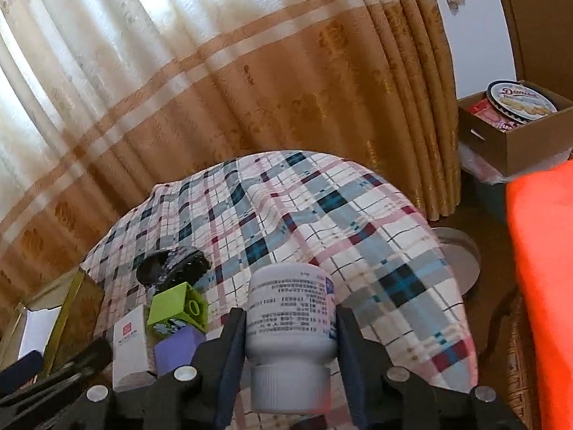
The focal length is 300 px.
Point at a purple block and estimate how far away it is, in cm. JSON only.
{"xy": [175, 350], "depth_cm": 19.4}
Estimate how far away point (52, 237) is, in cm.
67.3
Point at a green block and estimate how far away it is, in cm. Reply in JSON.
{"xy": [178, 304], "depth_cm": 21.2}
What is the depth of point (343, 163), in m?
0.289
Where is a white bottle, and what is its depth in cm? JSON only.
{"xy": [291, 333], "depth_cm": 9.6}
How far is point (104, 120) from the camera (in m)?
0.512
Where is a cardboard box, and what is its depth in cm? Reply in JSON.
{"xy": [514, 149], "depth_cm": 59.1}
